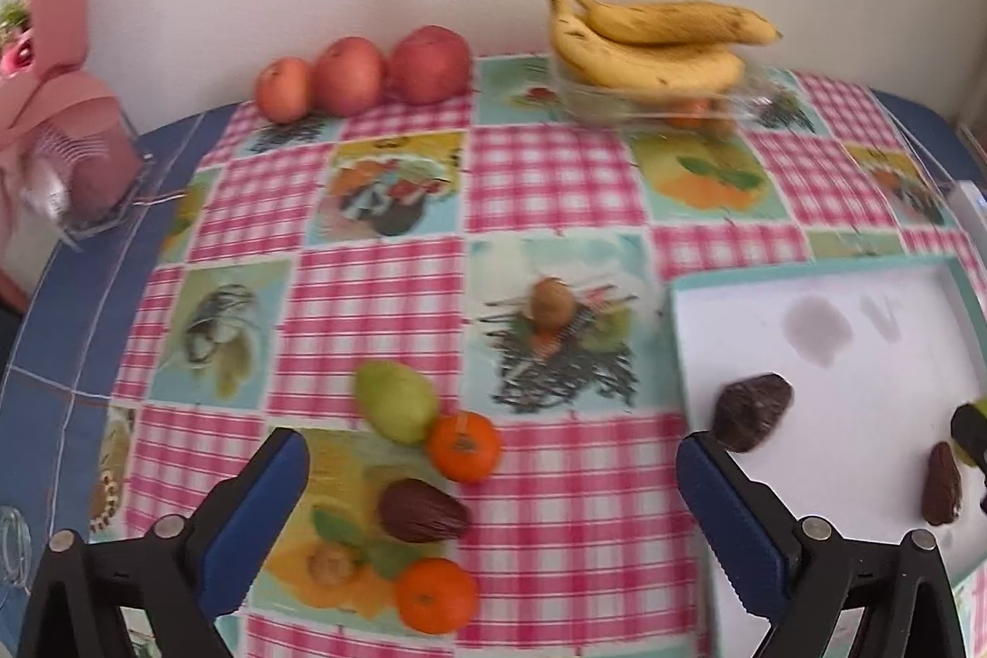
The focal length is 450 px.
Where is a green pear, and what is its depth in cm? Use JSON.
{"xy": [394, 404], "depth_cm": 20.7}
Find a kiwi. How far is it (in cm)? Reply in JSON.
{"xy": [552, 302], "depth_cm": 23.8}
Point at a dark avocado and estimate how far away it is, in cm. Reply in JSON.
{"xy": [421, 511], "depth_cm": 18.5}
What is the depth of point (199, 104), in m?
0.441
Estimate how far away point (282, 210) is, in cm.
32.2
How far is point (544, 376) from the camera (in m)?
0.239
